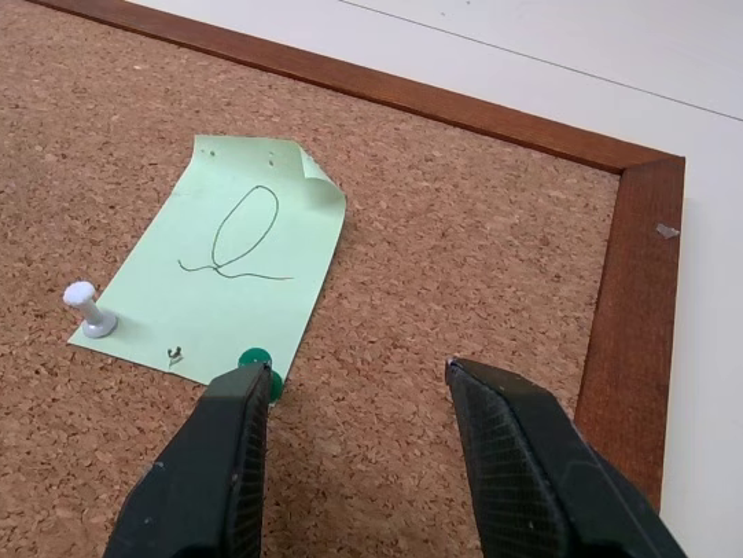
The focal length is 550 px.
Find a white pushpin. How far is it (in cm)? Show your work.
Pixel: (99, 322)
Opposite edges: (70, 285), (107, 334)
Size in pixels = √((107 - 70)² + (334 - 285)²) = 61 px
True size ≈ 1.4 cm
Depth = focal length · true size / size in pixels = 550 · 1.4 / 61 = 12.6 cm
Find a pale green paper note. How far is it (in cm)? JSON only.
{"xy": [203, 312], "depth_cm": 12.8}
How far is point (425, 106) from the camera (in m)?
0.18
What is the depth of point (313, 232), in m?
0.15
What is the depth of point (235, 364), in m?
0.12
